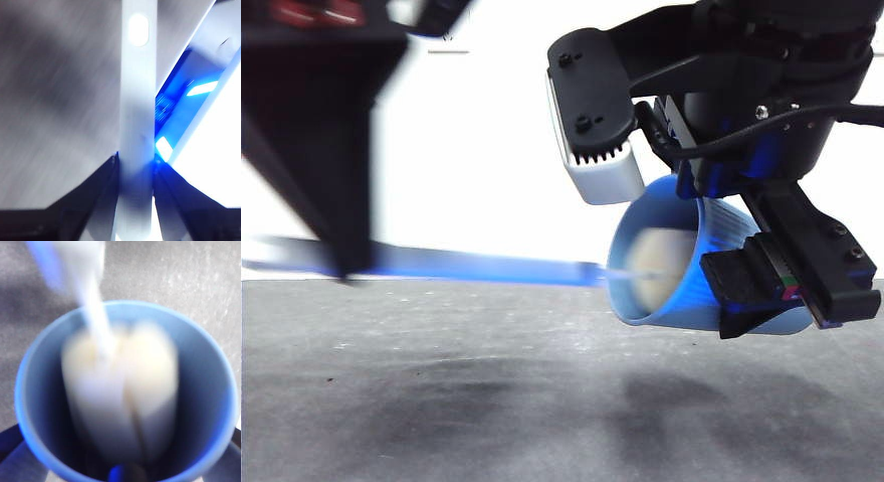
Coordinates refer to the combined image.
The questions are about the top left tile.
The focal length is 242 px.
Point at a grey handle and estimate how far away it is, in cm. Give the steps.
Pixel: (139, 92)
Endpoints: (120, 111), (154, 113)
Span in the image = √((154 - 120)² + (113 - 111)²) = 34 px
True span ≈ 1.6 cm
Depth = focal length × true span / span in the image = 242 × 1.6 / 34 = 11.4 cm
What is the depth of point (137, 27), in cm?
11.2
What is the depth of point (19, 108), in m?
0.207
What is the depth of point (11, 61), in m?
0.202
